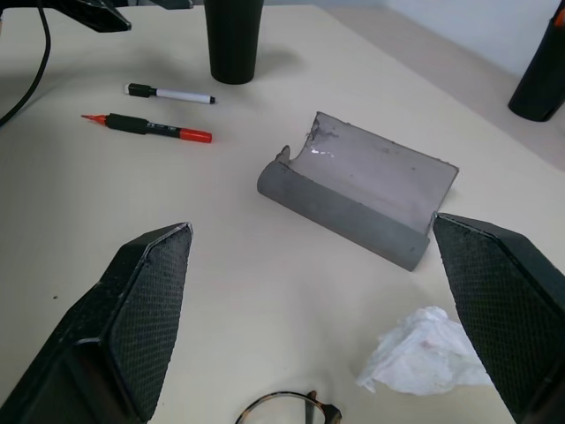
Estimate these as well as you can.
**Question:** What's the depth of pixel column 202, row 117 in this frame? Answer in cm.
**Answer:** That's 41 centimeters.

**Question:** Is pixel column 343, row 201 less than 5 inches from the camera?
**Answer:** no

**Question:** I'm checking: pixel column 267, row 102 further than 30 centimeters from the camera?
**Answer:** yes

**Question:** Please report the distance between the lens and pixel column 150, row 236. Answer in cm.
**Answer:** Around 8 centimeters.

